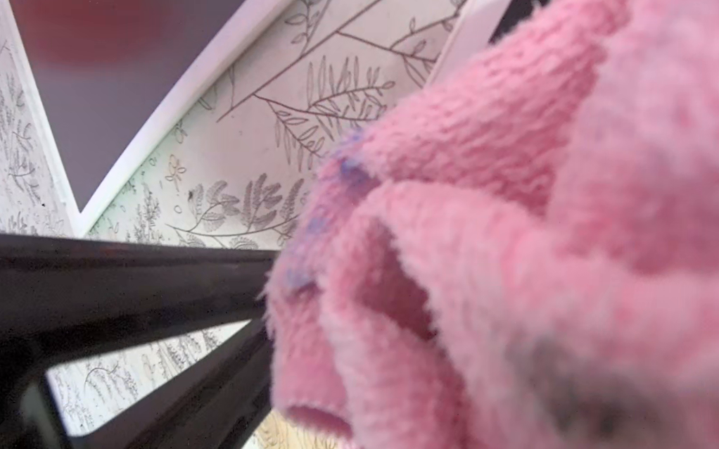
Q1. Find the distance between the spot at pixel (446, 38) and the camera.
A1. About 9.7 cm.

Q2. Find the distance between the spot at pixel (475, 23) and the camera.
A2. About 9.1 cm.

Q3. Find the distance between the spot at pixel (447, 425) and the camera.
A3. About 7.0 cm.

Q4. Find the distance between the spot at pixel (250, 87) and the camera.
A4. About 14.6 cm.

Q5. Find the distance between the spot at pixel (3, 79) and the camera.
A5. About 31.8 cm.

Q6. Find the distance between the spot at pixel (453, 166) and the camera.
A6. About 7.6 cm.

